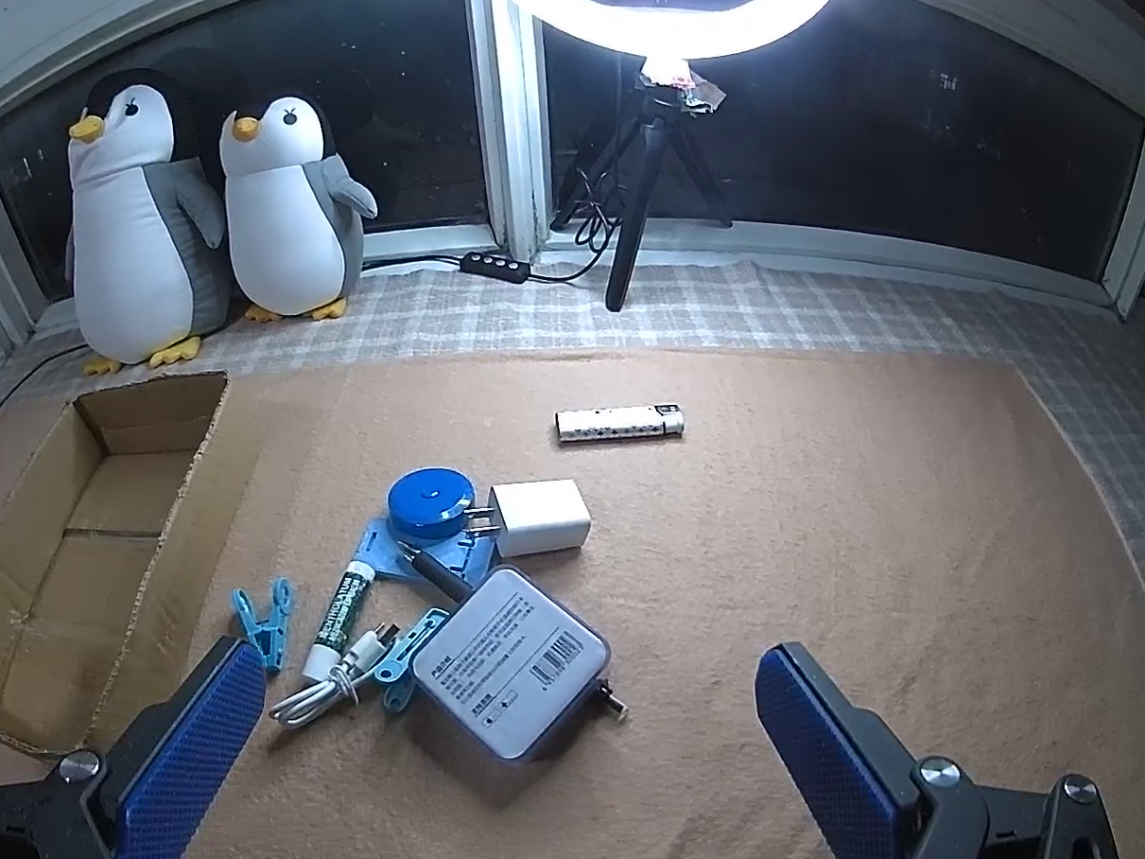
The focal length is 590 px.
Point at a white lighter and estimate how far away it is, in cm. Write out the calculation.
Pixel: (621, 422)
Edges: (555, 428), (684, 420)
Size in pixels = √((684 - 555)² + (428 - 420)²) = 129 px
Real size ≈ 8.3 cm
Distance = focal length × real size / size in pixels = 590 × 8.3 / 129 = 38.0 cm
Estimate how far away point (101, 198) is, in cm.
39.2
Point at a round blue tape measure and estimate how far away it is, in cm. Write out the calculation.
Pixel: (427, 502)
Edges: (386, 508), (471, 508)
Size in pixels = 471 - 386 = 85 px
Real size ≈ 4.8 cm
Distance = focal length × real size / size in pixels = 590 × 4.8 / 85 = 33.3 cm
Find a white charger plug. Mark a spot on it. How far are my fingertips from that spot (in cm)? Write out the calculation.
Where the fingertips would meet: pixel (513, 636), depth ≈ 12.9 cm
White charger plug: pixel (544, 519), depth ≈ 29.5 cm
Ahead = object depth - fingertip depth = 29.5 - 12.9 = 16.6 cm
Right of the fingertips ≈ 1.7 cm
Down from the fingertips ≈ -1.4 cm
Straight-line distance = √(ahead² + right² + down²) = √(16.6² + 1.7² + (-1.4)²) = 16.7 cm
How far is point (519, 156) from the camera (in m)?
0.459
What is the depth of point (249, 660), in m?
0.104
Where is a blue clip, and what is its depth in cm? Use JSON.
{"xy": [270, 630], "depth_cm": 27.8}
